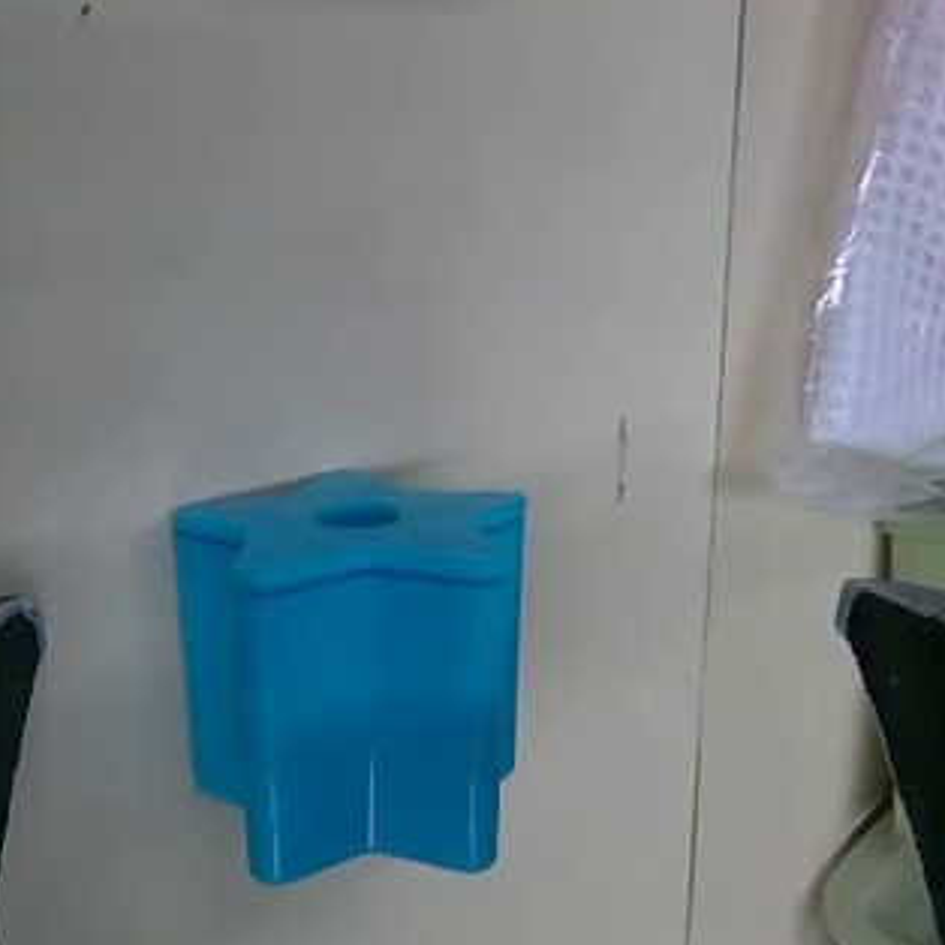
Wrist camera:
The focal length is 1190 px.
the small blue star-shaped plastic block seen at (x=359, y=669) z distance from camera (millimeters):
105
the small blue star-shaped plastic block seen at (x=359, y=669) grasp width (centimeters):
3
